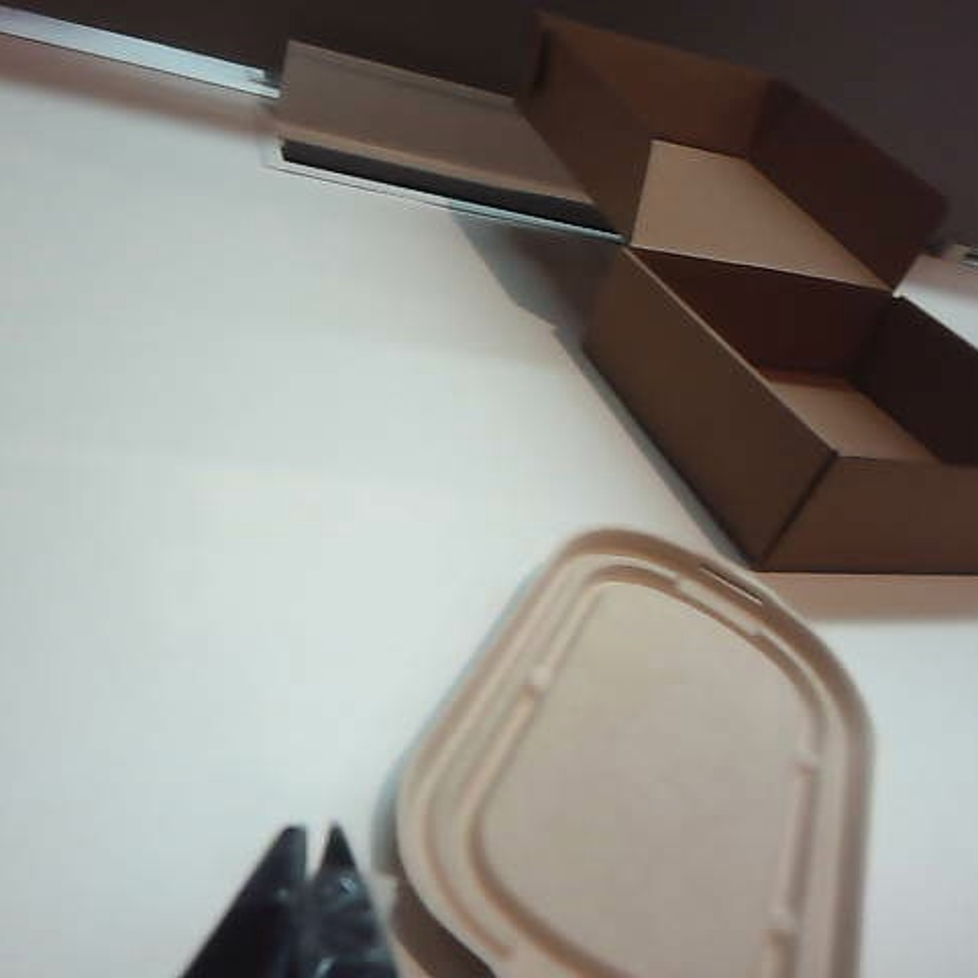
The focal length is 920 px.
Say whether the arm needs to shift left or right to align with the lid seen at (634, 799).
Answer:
right
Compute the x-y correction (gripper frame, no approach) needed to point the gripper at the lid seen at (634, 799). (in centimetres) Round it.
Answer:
8 centimetres right, 13 centimetres down
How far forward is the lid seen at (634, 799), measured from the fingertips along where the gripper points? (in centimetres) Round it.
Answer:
13 centimetres
